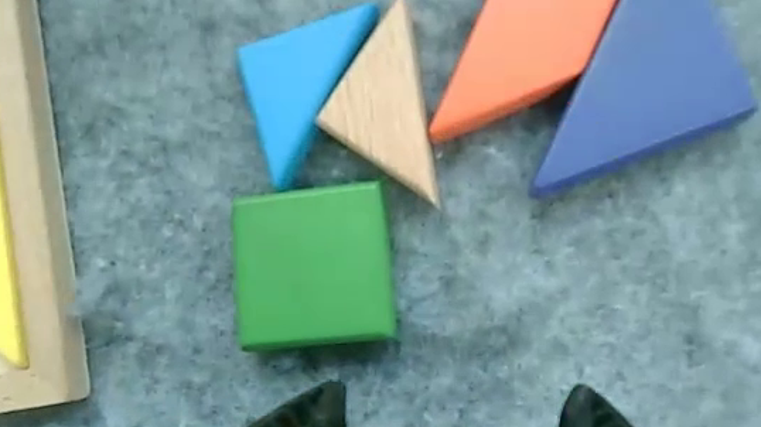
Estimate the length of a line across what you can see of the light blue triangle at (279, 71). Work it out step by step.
True span: about 2.4 cm
Endpoints: (238, 50), (328, 97)
Apparent span = sqrt((328 - 238)^2 + (97 - 50)^2) = 102 px
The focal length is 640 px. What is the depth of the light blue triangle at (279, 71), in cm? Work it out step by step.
Depth = focal length * true span / apparent span = 640 * 2.4 / 102 = 15.1 cm
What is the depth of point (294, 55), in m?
0.144
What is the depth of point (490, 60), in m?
0.135
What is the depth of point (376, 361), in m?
0.146
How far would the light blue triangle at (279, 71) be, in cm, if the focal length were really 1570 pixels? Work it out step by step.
Depth = focal length * true span / apparent span = 1570 * 2.4 / 102 = 36.9 cm
